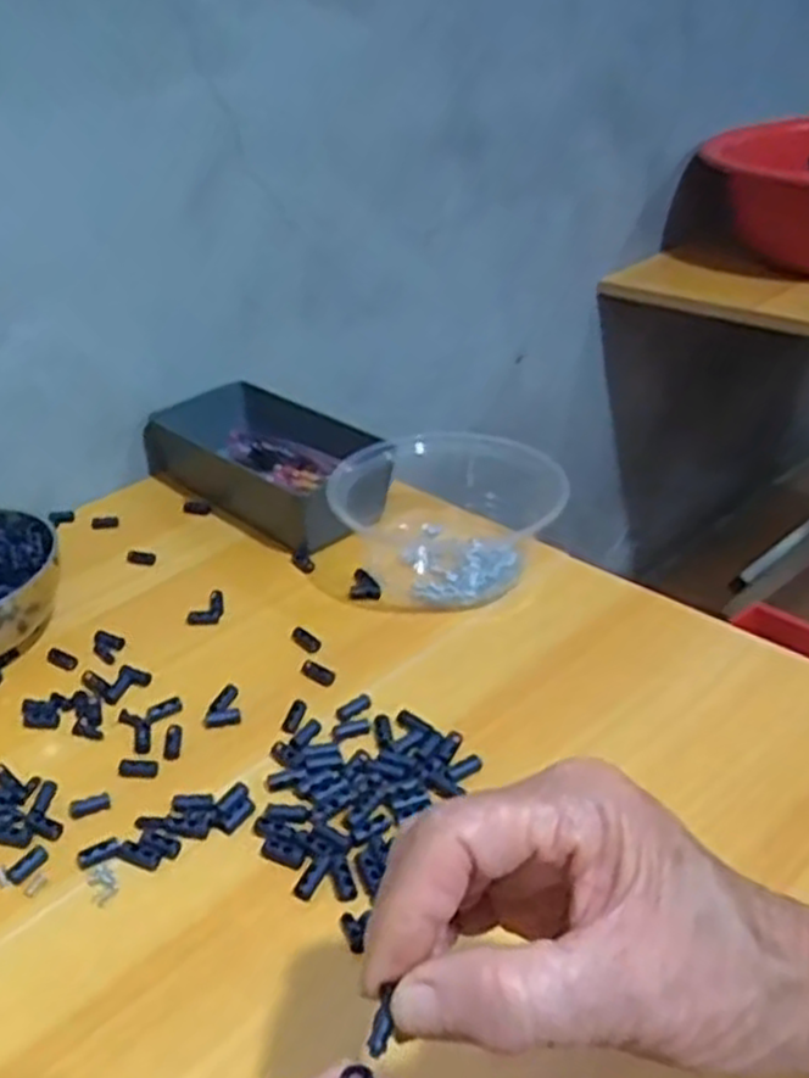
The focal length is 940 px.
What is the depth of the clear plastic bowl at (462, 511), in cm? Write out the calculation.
Edge pixels: (326, 498), (568, 498)
True span ≈ 15.3 cm
Apparent span = 568 − 326 = 242 px
Depth = focal length × true span ÷ apparent span = 940 × 15.3 ÷ 242 = 59.4 cm
